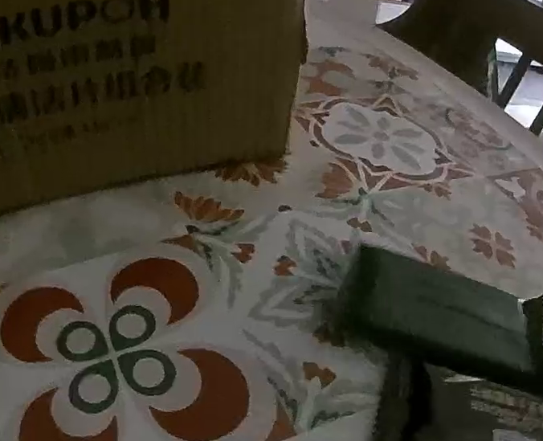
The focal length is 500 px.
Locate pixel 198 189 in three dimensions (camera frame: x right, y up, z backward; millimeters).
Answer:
(-33, 15, -229)

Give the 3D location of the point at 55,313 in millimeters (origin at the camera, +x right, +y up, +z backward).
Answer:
(-78, -32, -165)

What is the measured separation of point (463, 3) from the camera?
0.558 metres

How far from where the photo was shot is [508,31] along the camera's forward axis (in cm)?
51.2

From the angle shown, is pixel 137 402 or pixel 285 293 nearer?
pixel 137 402

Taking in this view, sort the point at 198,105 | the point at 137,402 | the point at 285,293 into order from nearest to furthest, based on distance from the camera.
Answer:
the point at 137,402 → the point at 285,293 → the point at 198,105

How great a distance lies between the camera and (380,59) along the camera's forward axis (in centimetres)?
40.0

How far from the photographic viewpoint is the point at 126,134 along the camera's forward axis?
207mm

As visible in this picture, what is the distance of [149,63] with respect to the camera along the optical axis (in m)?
0.189

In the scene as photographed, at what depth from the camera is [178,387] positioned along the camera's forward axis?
0.487ft

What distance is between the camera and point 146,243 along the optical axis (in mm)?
198

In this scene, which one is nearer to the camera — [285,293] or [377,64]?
[285,293]

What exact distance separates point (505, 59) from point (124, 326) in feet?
1.999

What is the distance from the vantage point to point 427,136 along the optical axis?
301mm

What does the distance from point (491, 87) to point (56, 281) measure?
601mm

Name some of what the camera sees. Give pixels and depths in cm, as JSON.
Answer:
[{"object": "black packet", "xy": [475, 410], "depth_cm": 14.3}, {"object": "green packet", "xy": [436, 308], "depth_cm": 17.3}]

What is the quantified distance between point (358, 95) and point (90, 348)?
25.1cm

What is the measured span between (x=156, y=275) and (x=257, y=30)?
0.361ft
